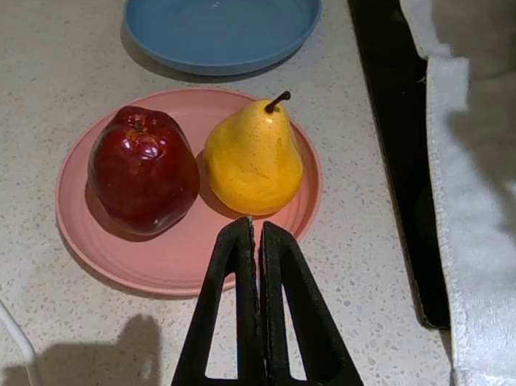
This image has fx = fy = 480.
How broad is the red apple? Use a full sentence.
The physical width of the red apple comes out to 6.6 cm.
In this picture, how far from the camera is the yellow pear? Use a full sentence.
In this image, the depth of the yellow pear is roughly 29.8 cm.
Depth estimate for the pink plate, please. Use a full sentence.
The camera's distance to the pink plate comes out to 32.9 cm.
